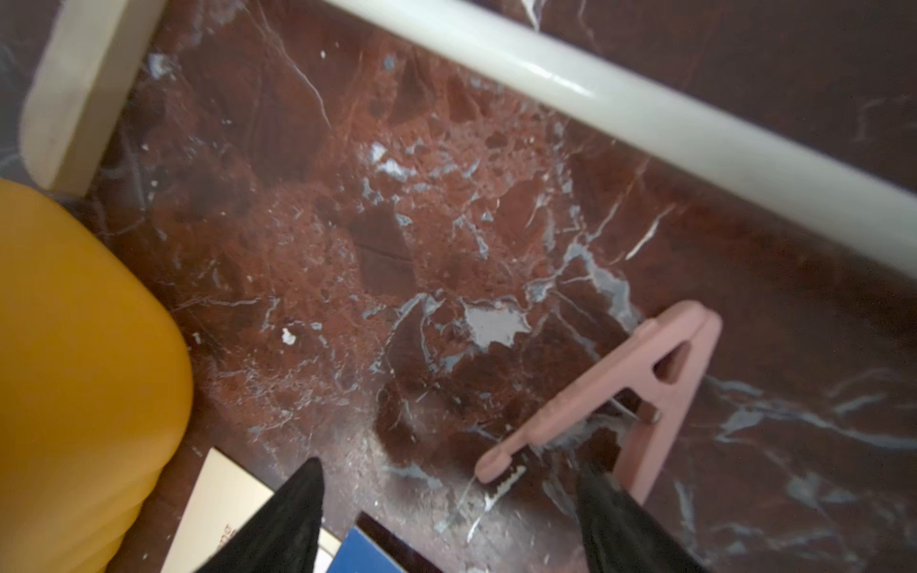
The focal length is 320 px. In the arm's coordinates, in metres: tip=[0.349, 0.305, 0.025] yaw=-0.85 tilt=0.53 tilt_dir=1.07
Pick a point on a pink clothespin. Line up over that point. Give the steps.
Pink clothespin: at (683, 333)
Where the gripper would land: (458, 449)
Offset right in the image ≈ 0.065 m
Offset up in the image ≈ 0.039 m
Image right, in the arm's axes = (cos(yaw), sin(yaw)) = (cos(-0.85), sin(-0.85)) = (0.660, -0.751)
Image up, in the arm's axes = (-sin(yaw), cos(yaw)) = (0.751, 0.660)
Move = offset right × image right + offset up × image up = 0.065 × (0.660, -0.751) + 0.039 × (0.751, 0.660) = (0.072, -0.023) m
Target = tip + move = (0.349, 0.305) + (0.072, -0.023) = (0.421, 0.282) m
Length of the move = √(0.072² + (-0.023)²) = 0.076 m
Lined up before the move (within 0.02 m)? 0.076 ≥ 0.02, so no
